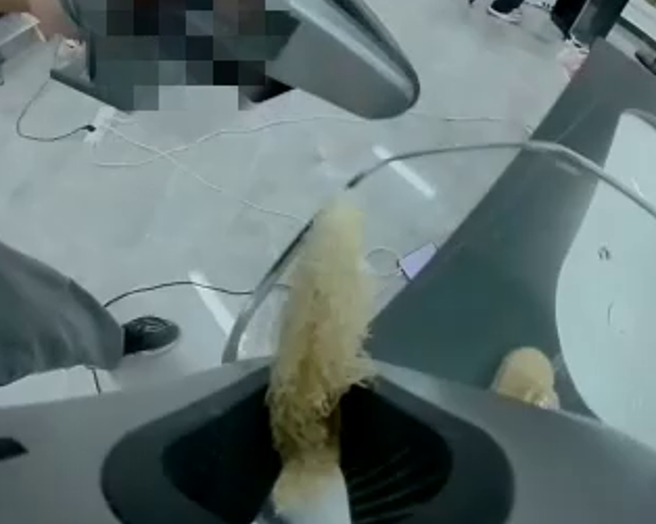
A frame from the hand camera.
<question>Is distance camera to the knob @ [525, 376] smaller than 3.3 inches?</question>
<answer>no</answer>
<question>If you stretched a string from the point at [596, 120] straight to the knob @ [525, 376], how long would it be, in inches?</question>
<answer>about 13.1 inches</answer>
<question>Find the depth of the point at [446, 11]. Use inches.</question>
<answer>about 69.7 inches</answer>
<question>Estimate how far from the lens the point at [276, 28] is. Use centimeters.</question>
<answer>about 8.7 centimeters</answer>
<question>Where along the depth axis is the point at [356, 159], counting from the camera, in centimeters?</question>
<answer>about 119.1 centimeters</answer>
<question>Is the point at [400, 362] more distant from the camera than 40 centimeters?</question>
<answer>no</answer>
